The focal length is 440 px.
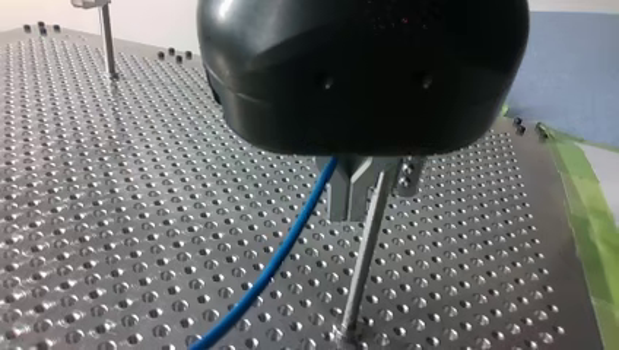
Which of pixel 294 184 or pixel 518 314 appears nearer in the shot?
pixel 518 314

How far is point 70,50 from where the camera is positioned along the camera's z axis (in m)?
0.653

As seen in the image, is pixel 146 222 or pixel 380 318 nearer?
pixel 380 318

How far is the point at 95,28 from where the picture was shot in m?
0.828

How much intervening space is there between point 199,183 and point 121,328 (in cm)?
16.2

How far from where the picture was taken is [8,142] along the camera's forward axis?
1.339 ft

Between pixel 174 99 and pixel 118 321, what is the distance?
0.348 meters

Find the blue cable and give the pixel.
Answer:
(278, 263)

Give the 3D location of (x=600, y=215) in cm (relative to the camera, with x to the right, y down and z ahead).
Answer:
(27.3, 2.5, 42.4)

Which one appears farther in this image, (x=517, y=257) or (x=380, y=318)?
(x=517, y=257)

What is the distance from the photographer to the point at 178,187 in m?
0.377

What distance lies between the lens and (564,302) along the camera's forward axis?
0.311 meters

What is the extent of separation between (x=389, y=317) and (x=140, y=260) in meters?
0.167

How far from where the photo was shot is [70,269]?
0.932 ft

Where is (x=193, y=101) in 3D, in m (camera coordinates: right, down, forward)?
(-0.148, -0.107, 0.545)

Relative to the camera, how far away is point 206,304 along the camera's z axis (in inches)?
10.67

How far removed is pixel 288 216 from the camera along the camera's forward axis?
360 millimetres

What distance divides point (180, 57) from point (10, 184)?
38.2 cm

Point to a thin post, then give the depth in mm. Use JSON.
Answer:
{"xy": [362, 253], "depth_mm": 234}
